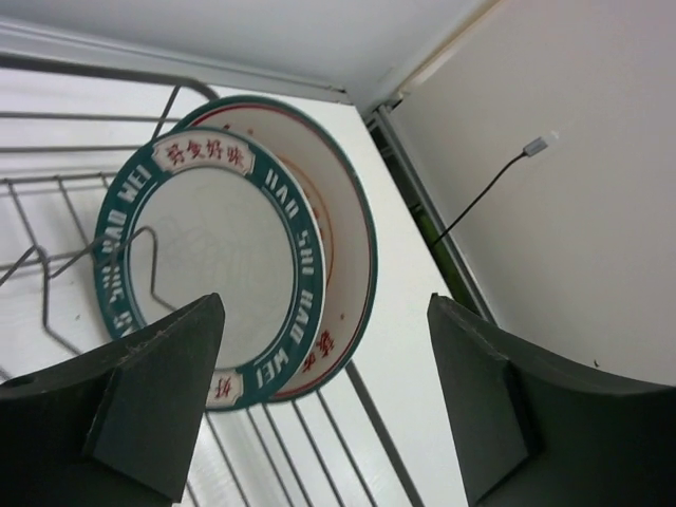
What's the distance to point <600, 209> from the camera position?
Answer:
26.5 in
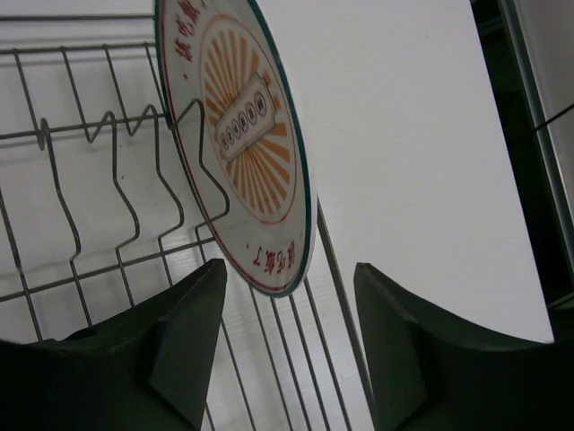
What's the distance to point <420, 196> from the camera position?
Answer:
16.3 in
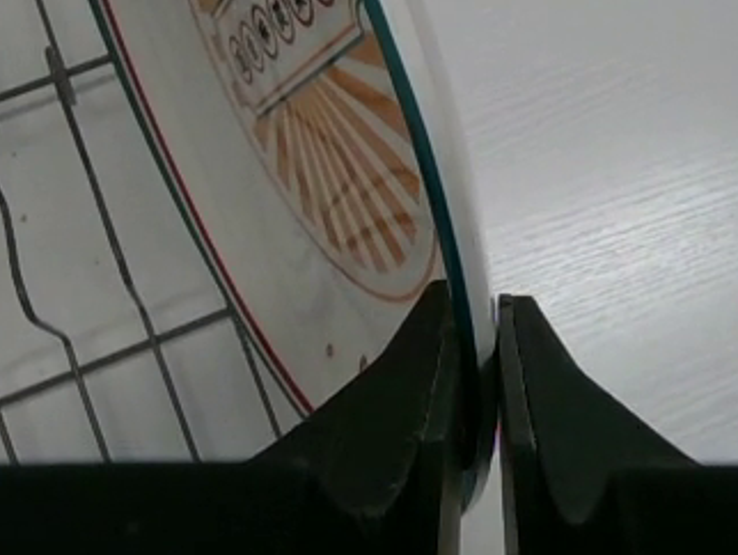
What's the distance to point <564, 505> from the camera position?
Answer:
2.6 in
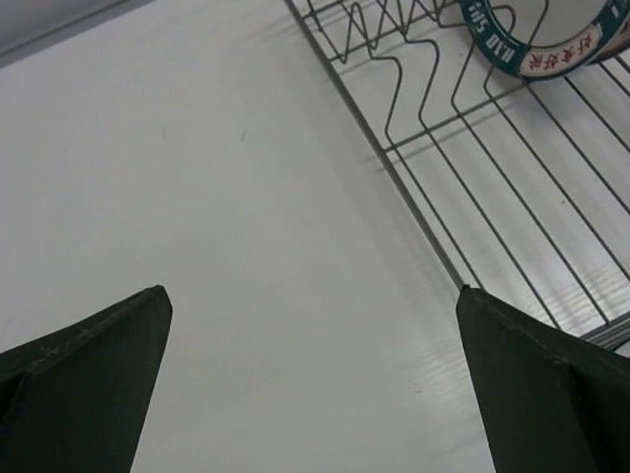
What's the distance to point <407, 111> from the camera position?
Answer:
16.9 in
